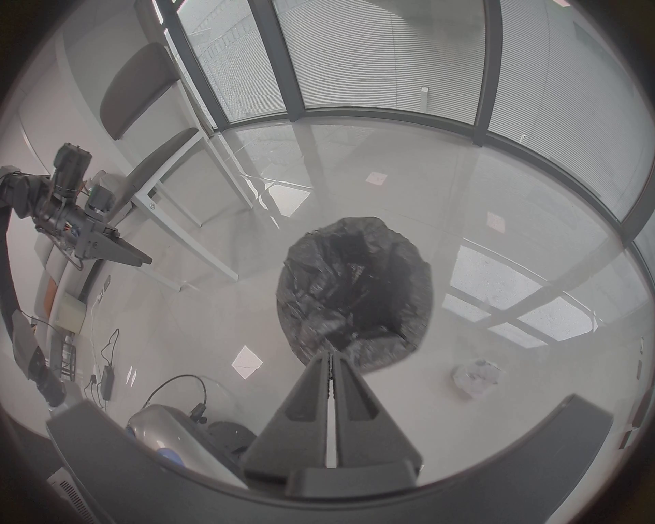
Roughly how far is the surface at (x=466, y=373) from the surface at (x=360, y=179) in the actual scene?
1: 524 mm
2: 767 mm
2: 767 mm

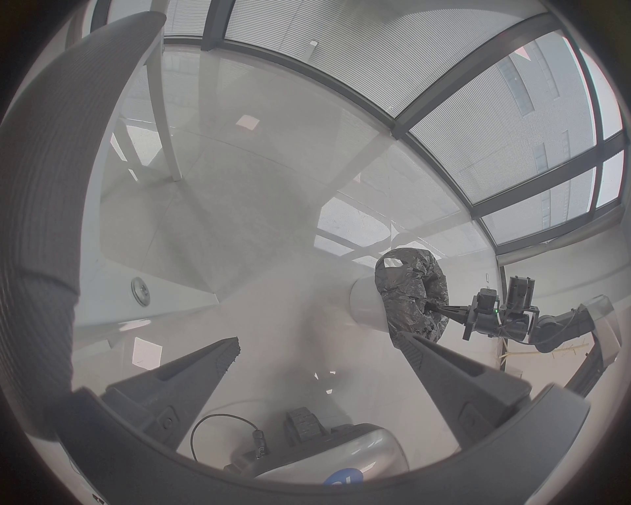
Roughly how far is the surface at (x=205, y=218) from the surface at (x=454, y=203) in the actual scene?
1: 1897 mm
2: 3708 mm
1: 1897 mm

